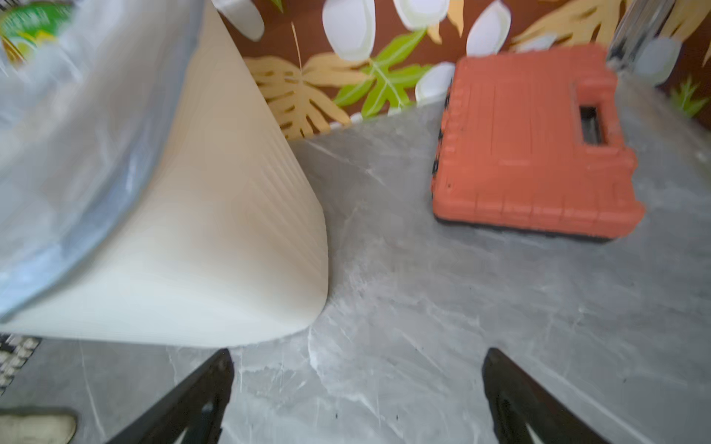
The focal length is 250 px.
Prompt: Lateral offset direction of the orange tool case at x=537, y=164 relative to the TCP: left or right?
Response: Right

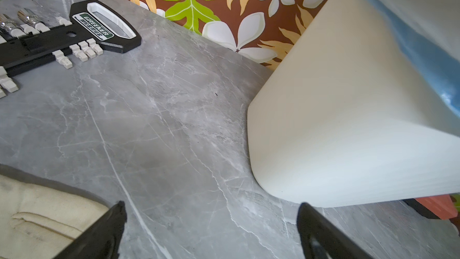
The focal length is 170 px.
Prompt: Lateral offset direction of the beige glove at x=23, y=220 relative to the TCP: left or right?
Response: Left

